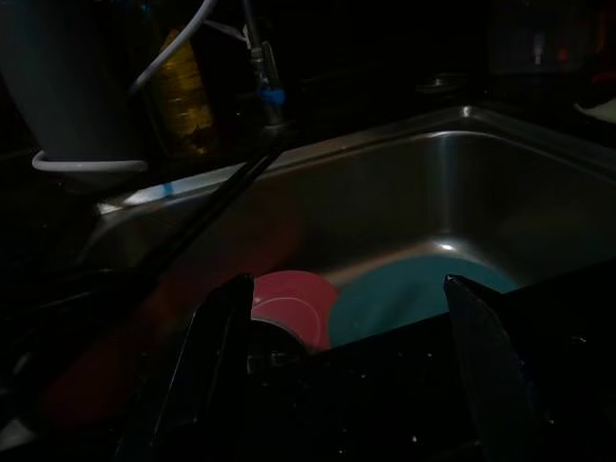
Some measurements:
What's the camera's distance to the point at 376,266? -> 56.9 centimetres or so.
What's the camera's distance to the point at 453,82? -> 56.6 centimetres or so.
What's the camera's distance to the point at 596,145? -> 37.2 centimetres or so.
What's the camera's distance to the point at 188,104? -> 53.1 centimetres or so.
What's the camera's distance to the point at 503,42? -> 56.3 centimetres or so.
